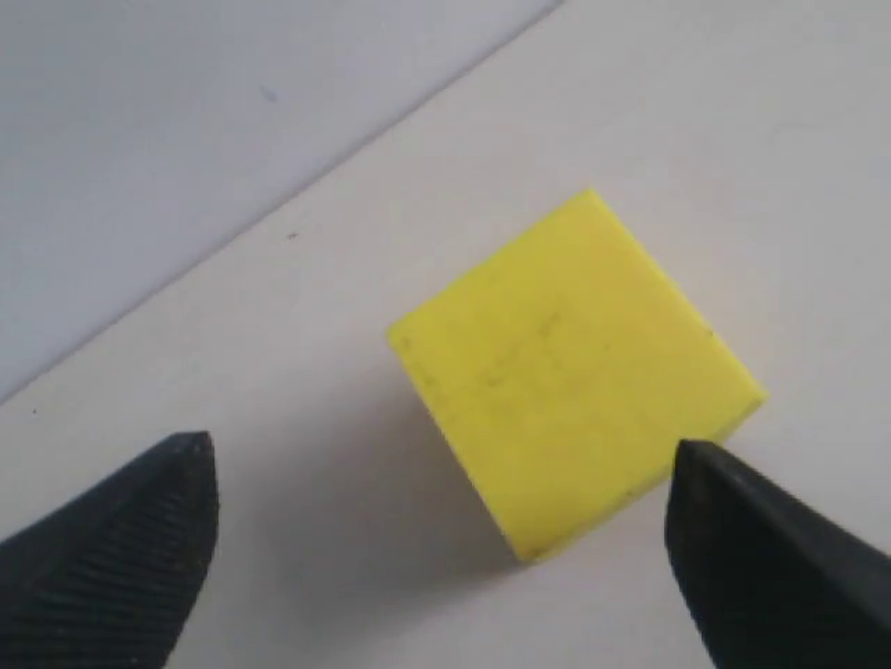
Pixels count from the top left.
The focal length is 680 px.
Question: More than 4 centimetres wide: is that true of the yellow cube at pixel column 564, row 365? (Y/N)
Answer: Y

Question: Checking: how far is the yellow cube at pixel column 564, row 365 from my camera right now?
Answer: 146 millimetres

